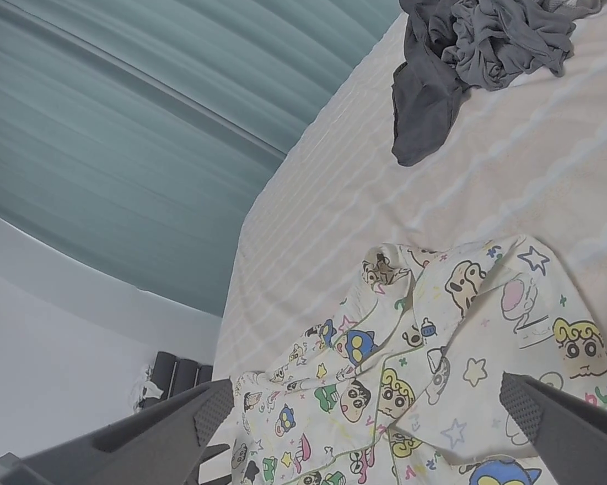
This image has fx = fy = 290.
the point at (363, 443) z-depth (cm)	25
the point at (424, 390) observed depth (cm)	22
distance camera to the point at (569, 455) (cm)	4
